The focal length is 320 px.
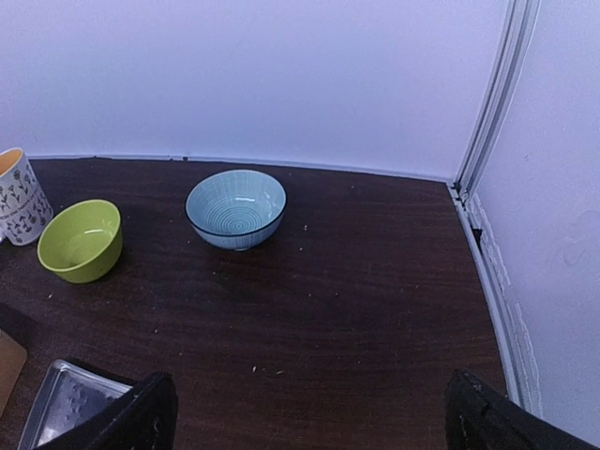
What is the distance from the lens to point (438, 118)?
1.437ft

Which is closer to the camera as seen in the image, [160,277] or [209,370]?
[209,370]

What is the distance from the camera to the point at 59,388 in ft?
0.71

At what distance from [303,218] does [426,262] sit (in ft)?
0.53

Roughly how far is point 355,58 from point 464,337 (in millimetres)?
371

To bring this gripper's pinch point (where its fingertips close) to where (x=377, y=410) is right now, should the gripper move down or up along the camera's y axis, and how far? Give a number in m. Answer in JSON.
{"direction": "down", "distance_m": 0.107}

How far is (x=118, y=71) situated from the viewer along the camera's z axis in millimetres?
414

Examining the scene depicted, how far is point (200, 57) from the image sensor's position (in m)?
0.40

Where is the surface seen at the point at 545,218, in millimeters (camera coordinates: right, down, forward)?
(287, -5, 304)

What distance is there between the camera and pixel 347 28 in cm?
36.4

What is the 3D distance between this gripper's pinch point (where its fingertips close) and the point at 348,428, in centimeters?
18.1

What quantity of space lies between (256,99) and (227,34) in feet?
0.36

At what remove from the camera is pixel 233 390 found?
246 millimetres

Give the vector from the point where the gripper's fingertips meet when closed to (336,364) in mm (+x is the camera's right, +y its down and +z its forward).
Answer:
(27, 74, 178)

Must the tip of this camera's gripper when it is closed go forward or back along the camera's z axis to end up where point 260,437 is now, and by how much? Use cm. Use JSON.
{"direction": "forward", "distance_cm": 12.6}

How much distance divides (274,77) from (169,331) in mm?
355

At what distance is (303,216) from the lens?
16.17 inches

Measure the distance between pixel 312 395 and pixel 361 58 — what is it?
40.6 centimetres

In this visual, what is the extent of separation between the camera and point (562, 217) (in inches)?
10.70

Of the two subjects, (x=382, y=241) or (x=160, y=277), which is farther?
(x=382, y=241)

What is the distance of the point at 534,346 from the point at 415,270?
18.2 centimetres

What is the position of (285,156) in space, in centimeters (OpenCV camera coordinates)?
(-3.1, -10.9, 51.2)

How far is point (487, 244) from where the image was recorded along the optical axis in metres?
0.44

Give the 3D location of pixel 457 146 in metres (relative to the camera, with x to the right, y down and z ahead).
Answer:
(0.247, -0.123, 0.466)

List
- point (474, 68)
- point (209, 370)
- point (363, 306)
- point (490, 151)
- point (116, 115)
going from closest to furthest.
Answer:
point (209, 370) → point (363, 306) → point (474, 68) → point (490, 151) → point (116, 115)

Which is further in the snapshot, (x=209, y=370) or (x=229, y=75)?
(x=229, y=75)

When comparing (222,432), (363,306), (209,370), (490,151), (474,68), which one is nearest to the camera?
(222,432)
